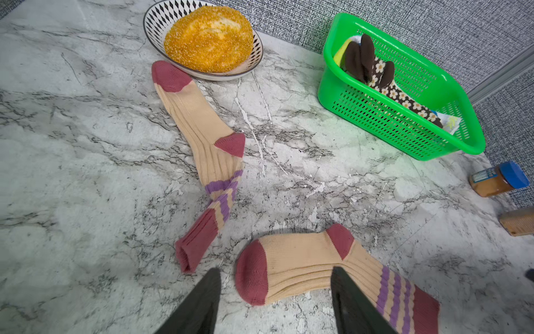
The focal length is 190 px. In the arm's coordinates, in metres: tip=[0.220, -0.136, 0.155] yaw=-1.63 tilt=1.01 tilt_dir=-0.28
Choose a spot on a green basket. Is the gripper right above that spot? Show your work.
Green basket: at (345, 96)
Spot straight below the gripper: (231, 278)
Offset right in the picture ≈ 0.179 m
Offset up in the picture ≈ 0.287 m
Picture right, in the arm's axes = (cos(yaw), sin(yaw)) = (cos(-1.63), sin(-1.63)) = (-0.059, -0.998)
Picture up, in the arm's axes = (-sin(yaw), cos(yaw)) = (0.998, -0.059)
Move = offset right * picture right + offset up * picture up = 0.179 * (-0.059, -0.998) + 0.287 * (0.998, -0.059) = (0.276, -0.196) m
Target = tip + move = (0.220, -0.136) + (0.276, -0.196) = (0.496, -0.332) m
Length of the move = sqrt(0.276^2 + (-0.196)^2) = 0.339 m
Lined up (within 0.02 m)? 0.339 >= 0.02, so no
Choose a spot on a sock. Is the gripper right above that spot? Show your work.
Sock: at (286, 265)
Spot straight below the gripper: (231, 278)
Offset right in the picture ≈ 0.067 m
Offset up in the picture ≈ 0.014 m
Picture right, in the arm's axes = (cos(yaw), sin(yaw)) = (cos(-1.63), sin(-1.63)) = (-0.059, -0.998)
Picture up, in the arm's axes = (-sin(yaw), cos(yaw)) = (0.998, -0.059)
Move = offset right * picture right + offset up * picture up = 0.067 * (-0.059, -0.998) + 0.014 * (0.998, -0.059) = (0.010, -0.068) m
Target = tip + move = (0.220, -0.136) + (0.010, -0.068) = (0.230, -0.204) m
Length of the move = sqrt(0.010^2 + (-0.068)^2) = 0.069 m
Lined up (within 0.02 m)? 0.069 >= 0.02, so no
